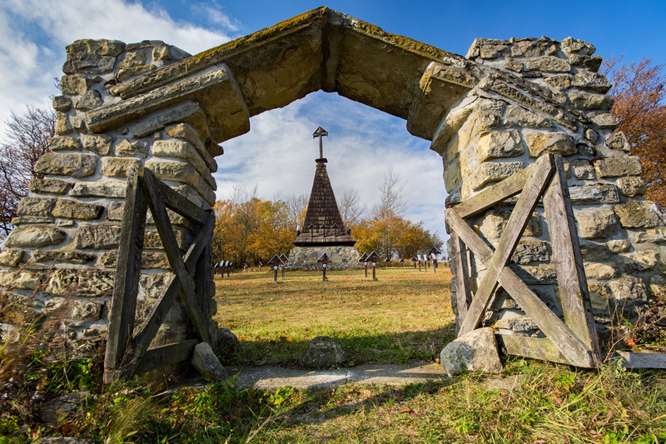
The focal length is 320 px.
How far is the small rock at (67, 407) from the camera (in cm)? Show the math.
Endpoints: (45, 421), (87, 391)
Real size ≈ 30.7 cm
Size in the image = √((87 − 45)² + (421 − 391)²) = 52 px
Depth = focal length × real size / size in the image = 320 × 30.7 / 52 = 188.9 cm
